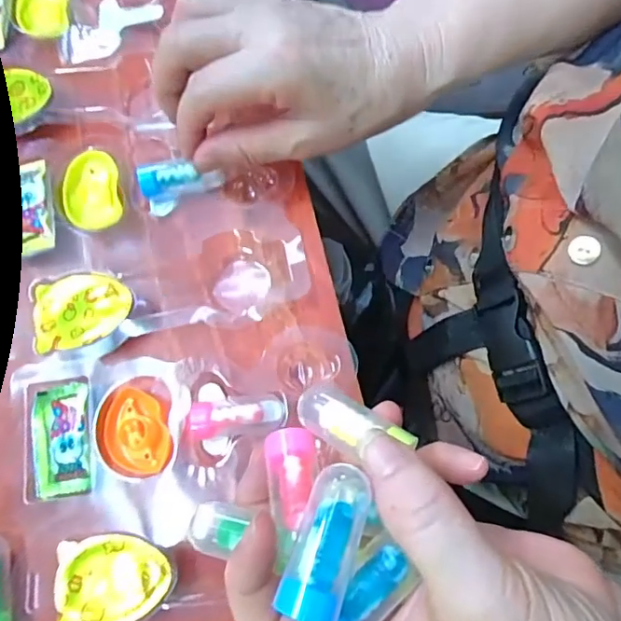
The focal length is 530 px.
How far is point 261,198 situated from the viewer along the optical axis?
0.992 ft

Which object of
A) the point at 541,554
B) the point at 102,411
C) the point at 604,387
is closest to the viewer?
the point at 541,554

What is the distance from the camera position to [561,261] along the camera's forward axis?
22.9 centimetres

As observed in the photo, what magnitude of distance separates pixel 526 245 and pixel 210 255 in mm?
169

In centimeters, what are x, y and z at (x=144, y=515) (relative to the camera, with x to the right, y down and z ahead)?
(-8.0, 9.9, 25.6)

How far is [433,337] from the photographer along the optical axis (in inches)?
13.31

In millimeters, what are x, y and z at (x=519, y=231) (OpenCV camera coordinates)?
(100, -38, 251)

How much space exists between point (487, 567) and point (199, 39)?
24.7 cm

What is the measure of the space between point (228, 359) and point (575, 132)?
20.4cm

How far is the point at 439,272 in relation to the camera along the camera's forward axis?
0.333 metres

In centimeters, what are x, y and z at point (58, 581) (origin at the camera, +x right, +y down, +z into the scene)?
(-11.7, 12.5, 24.4)

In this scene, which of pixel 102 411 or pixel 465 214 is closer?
pixel 102 411

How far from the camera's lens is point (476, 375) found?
12.25 inches

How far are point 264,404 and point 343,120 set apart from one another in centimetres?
15.0

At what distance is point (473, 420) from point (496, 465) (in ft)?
0.114

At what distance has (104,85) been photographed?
330 mm

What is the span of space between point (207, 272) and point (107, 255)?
6.2cm

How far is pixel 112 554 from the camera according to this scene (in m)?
0.248

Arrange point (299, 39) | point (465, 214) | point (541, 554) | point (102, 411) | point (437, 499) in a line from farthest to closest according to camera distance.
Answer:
point (465, 214)
point (102, 411)
point (299, 39)
point (541, 554)
point (437, 499)

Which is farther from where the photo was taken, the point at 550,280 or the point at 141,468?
the point at 141,468

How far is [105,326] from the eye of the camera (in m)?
0.273

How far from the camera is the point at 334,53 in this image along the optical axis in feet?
0.816

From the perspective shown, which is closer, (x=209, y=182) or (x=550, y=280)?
(x=550, y=280)
